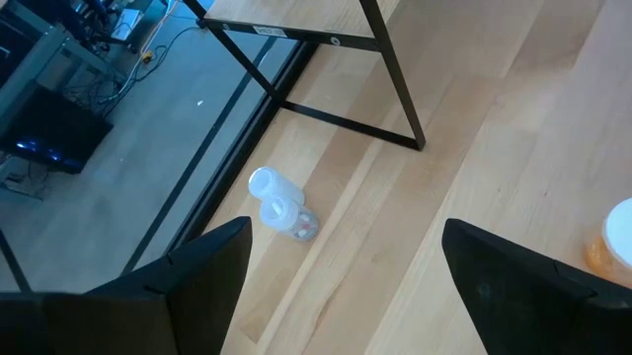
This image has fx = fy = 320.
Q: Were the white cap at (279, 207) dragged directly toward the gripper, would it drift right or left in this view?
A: right
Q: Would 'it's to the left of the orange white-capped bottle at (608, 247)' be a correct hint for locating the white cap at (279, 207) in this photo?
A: yes
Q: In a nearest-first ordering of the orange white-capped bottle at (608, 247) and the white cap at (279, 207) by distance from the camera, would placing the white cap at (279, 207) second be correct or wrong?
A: correct
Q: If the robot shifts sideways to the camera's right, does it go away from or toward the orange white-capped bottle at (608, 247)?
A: toward
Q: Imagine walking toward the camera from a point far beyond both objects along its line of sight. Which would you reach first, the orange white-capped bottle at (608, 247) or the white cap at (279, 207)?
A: the white cap
